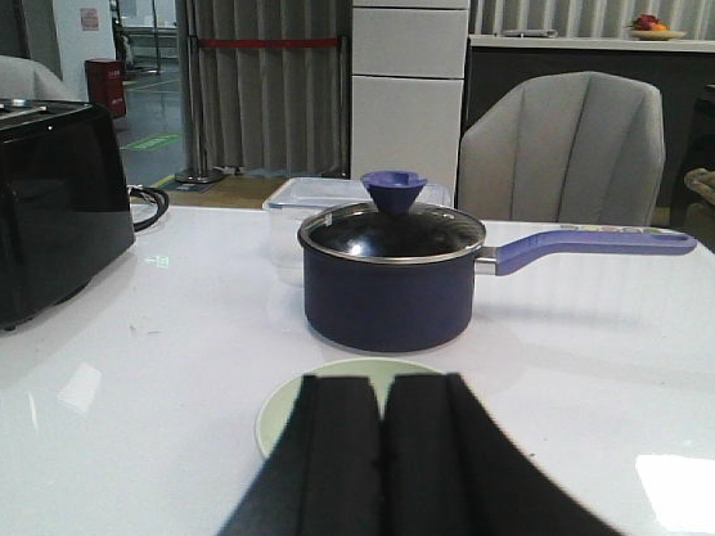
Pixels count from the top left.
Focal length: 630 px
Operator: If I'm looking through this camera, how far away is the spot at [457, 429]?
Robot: 4.0in.
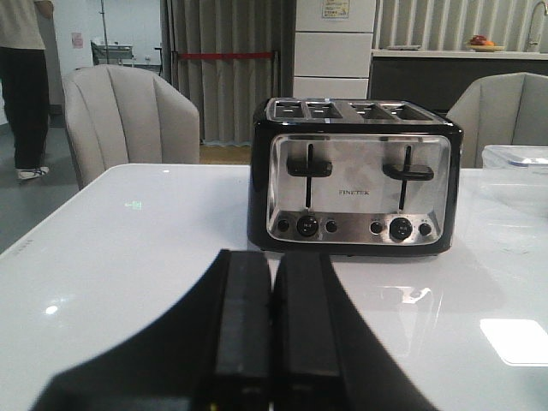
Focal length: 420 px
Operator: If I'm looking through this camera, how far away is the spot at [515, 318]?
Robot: 16.9in.
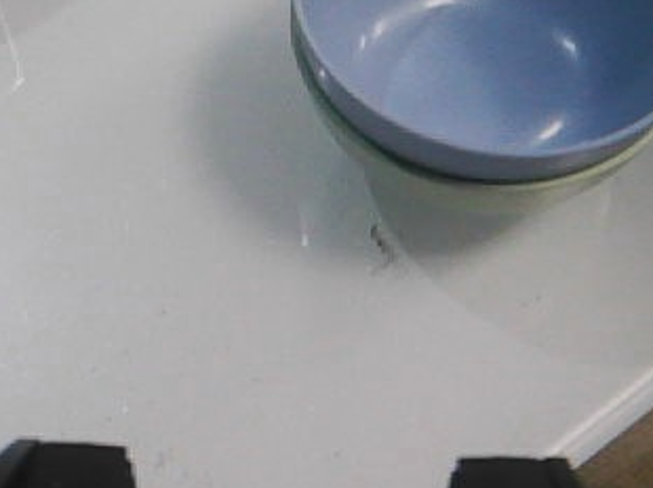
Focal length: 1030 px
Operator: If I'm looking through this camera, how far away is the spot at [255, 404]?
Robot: 13.5in.
